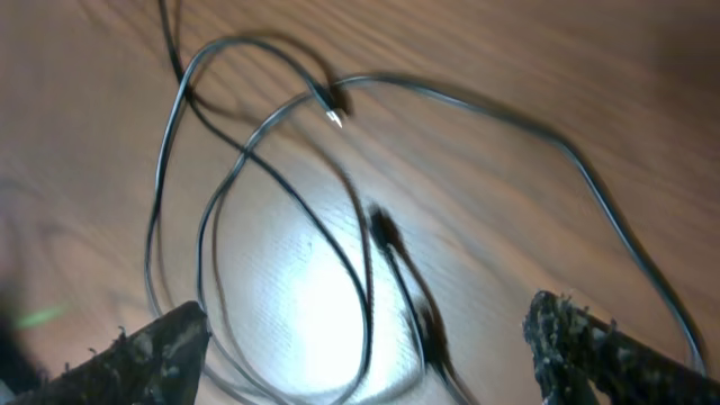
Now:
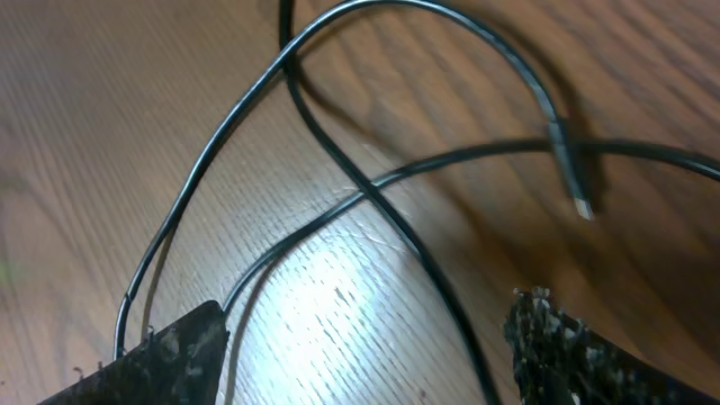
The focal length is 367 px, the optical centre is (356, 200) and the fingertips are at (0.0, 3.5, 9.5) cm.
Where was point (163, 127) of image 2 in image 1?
[134, 157]
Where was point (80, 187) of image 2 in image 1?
[96, 214]
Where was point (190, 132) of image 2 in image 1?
[150, 153]
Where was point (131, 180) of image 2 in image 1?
[125, 198]
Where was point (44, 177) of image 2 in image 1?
[71, 216]
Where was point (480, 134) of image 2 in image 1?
[289, 97]
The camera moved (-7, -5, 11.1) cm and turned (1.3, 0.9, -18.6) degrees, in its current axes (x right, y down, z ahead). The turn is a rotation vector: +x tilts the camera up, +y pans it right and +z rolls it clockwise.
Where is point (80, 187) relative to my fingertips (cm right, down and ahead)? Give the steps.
Match in image 1: (96, 214)
Lens distortion: small
Corrected for the turn = (96, 214) rotated by (-1.3, -0.9, 18.6) degrees = (96, 137)
Parallax in y = 137 - 187 = -50 px
Pixels from centre = 137 - 200 = -63 px
Depth = (focal length · move down - pixels from centre · move ahead) / parallax = (367 · (-5) - (-63) · 11.1) / (-50) = (-1835 - (-699.3)) / (-50) = -1135.7 / (-50) = 22.7 cm
Right of the camera ≈ -17.3 cm
Down from the camera ≈ -0.9 cm
From the fingertips = (right, down, depth) - fingertips = (-17.3, -0.9, 22.7) - (0.0, 3.5, 9.5) = (-17.3, -4.4, 13.2) cm
Would the fingertips close on that exact spot? no
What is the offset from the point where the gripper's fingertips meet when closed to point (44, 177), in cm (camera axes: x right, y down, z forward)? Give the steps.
Match in image 1: (71, 216)
Lens distortion: small
Corrected for the turn = (71, 216) rotated by (-1.3, -0.9, 18.6) degrees = (71, 131)
Parallax in y = 131 - 177 = -46 px
Pixels from centre = 131 - 200 = -69 px
Depth = (focal length · move down - pixels from centre · move ahead) / parallax = (367 · (-5) - (-69) · 11.1) / (-46) = (-1835 - (-765.9)) / (-46) = -1069.1 / (-46) = 23.2 cm
Right of the camera ≈ -20.0 cm
Down from the camera ≈ -1.5 cm
From the fingertips = (right, down, depth) - fingertips = (-20.0, -1.5, 23.2) - (0.0, 3.5, 9.5) = (-20.0, -5.0, 13.7) cm
Would the fingertips close on that exact spot? no
